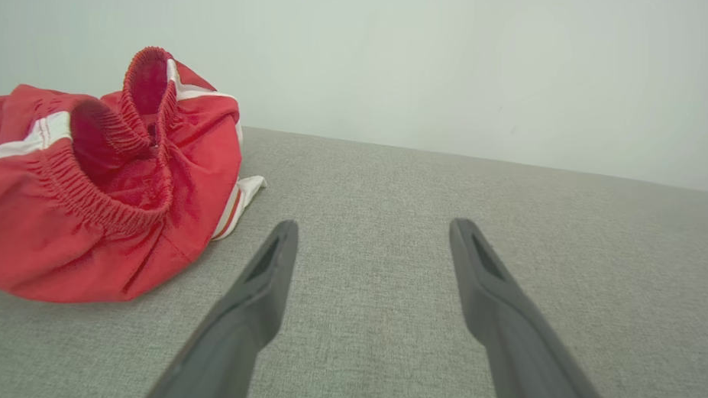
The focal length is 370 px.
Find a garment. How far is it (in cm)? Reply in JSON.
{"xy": [58, 192], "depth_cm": 18.0}
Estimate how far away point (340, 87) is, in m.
0.620
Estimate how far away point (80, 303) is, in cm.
22.1
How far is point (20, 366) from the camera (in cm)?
18.8
